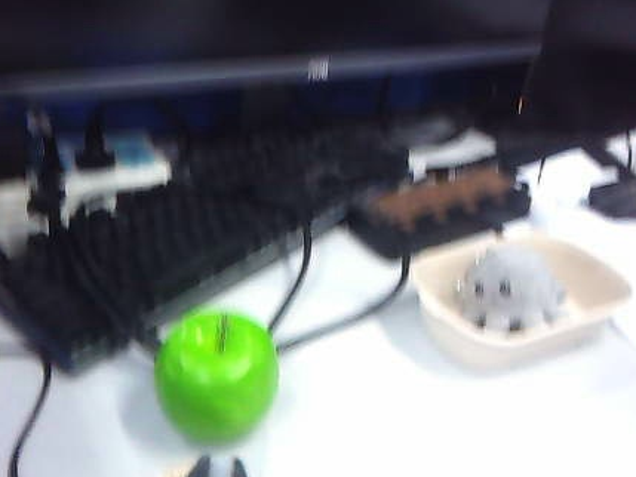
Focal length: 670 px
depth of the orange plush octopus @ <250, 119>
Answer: Not in frame
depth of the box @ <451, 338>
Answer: 52.1 centimeters
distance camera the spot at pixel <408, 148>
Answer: 86.2 centimeters
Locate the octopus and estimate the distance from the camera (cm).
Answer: <509, 288>, 53.3 centimeters
